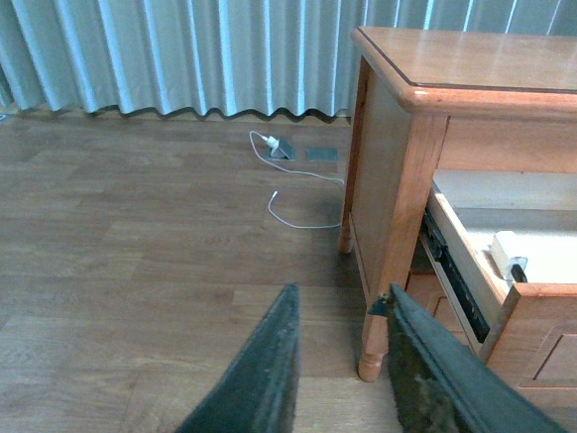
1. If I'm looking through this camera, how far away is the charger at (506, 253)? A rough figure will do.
0.4 meters
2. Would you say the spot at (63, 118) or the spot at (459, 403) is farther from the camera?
The spot at (63, 118)
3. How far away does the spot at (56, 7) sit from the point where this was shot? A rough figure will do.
1.5 meters
